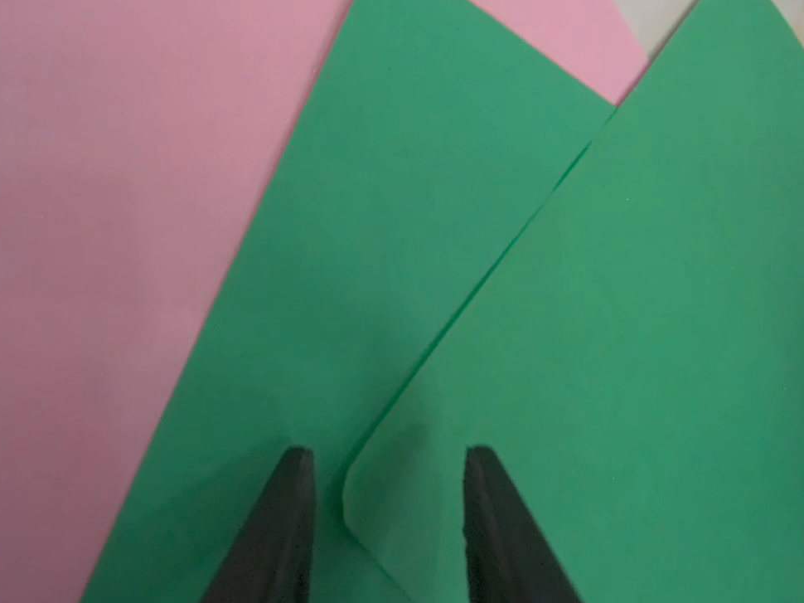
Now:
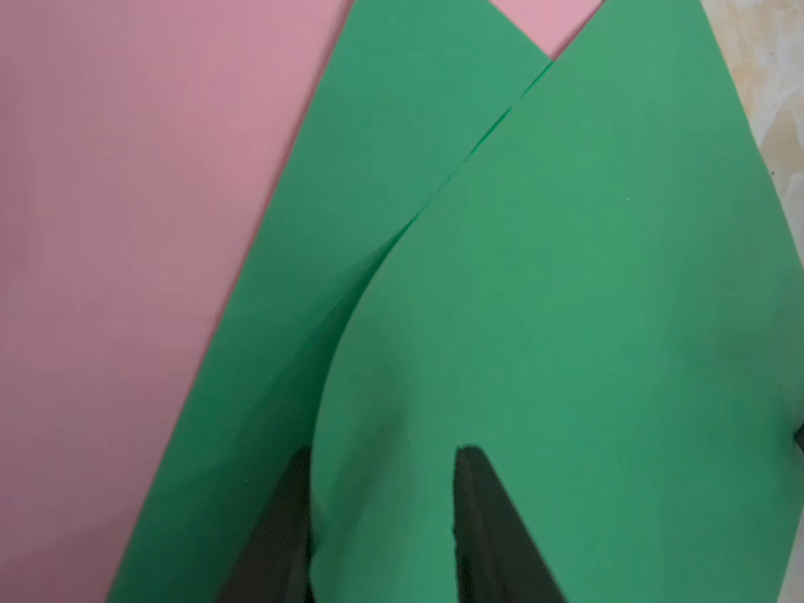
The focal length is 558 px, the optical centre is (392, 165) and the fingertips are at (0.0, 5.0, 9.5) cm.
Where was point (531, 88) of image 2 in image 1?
[597, 134]
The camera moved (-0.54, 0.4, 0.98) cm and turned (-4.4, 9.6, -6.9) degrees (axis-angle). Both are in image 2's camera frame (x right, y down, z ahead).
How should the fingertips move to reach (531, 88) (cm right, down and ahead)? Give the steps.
Same point in image 1: (597, 134)
Lens distortion: small
With the camera's turn undone = (597, 134) rotated by (4.4, -9.6, 6.9) degrees = (502, 112)
Shift in x = 502 - 531 = -29 px
Pixels from centre = 502 - 392 = 110 px
Depth = (focal length · move right - pixels from centre · move ahead) / shift = (558 · (-0.54) - 110 · 0.98) / (-29) = (-301.32 - 107.8) / (-29) = -409.12 / (-29) = 14.1 cm
Right of the camera = (x - centre x) · depth / focal length = (531 - 392) · 14.1 / 558 = 3.5 cm
Down from the camera = (y - centre y) · depth / focal length = (88 - 165) · 14.1 / 558 = -1.9 cm
From the fingertips = (right, down, depth) - fingertips = (3.5, -1.9, 14.1) - (0.0, 5.0, 9.5) = (3.5, -6.9, 4.6) cm
Between the fingers? no
